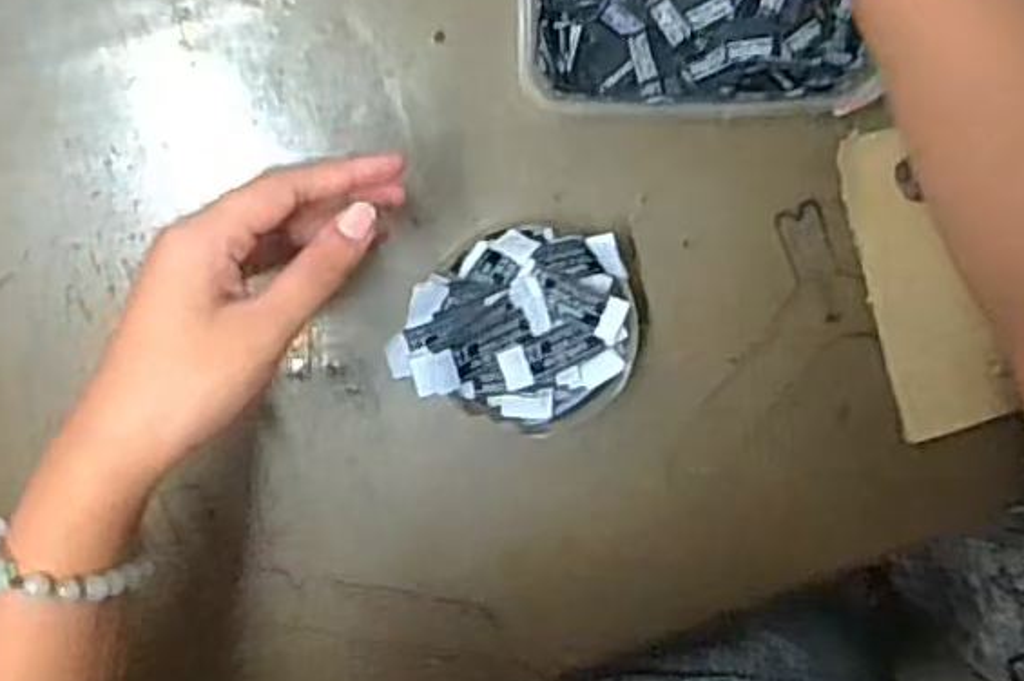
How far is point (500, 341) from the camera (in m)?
0.474
